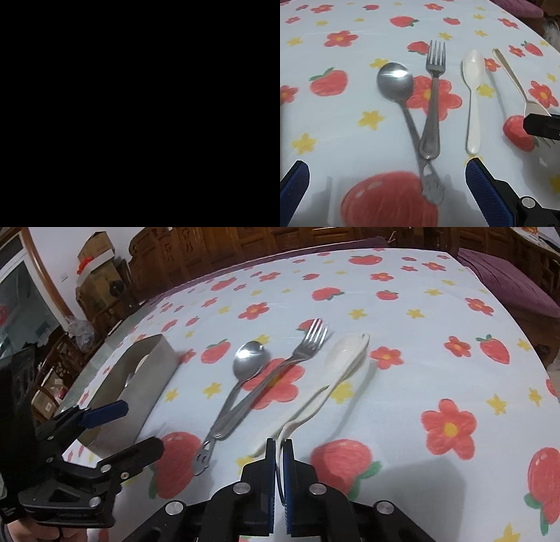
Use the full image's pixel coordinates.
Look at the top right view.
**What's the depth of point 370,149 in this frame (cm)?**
approx. 18.3 centimeters

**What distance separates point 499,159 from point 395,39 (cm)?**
approx. 23.5 centimeters

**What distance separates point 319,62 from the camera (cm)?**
approx. 25.3 centimeters

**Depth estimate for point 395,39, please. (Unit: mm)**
approx. 307 millimeters

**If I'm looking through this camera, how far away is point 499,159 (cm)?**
approx. 19.2 centimeters

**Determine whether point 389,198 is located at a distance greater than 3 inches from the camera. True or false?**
true

